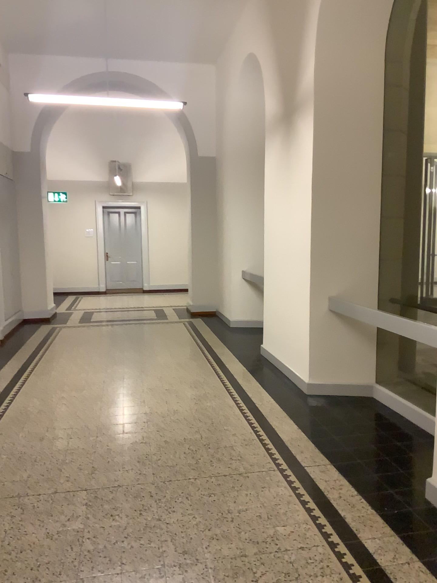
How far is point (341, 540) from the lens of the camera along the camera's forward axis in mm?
2443

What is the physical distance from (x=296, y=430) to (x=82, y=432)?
5.52 feet

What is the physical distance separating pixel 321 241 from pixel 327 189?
0.49 m

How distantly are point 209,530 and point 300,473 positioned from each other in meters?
0.83

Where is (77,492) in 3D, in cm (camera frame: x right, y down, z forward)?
(-85, 125, 292)

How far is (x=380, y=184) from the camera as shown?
14.9 feet

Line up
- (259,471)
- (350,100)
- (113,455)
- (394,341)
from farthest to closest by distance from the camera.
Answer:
(394,341) → (350,100) → (113,455) → (259,471)

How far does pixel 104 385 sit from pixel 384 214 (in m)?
3.24

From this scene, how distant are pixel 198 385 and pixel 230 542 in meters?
2.52

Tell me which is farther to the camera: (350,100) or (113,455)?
(350,100)

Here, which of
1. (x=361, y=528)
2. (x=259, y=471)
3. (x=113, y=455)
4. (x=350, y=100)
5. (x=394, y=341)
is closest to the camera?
(x=361, y=528)

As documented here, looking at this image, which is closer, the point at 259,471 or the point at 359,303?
the point at 259,471

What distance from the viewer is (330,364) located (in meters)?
4.71

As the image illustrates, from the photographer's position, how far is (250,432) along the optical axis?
380 centimetres

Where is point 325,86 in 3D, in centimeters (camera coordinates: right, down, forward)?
(99, -182, 442)

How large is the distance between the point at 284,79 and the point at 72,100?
2.16 meters

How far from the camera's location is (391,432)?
3.75 metres

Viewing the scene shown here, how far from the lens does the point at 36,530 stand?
2.56m

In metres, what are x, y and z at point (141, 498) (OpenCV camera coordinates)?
(-0.45, 1.26, 2.84)

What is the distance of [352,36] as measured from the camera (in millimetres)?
4297

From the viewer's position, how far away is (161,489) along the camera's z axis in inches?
116

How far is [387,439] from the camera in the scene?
3.62m

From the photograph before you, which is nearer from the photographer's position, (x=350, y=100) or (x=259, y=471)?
(x=259, y=471)
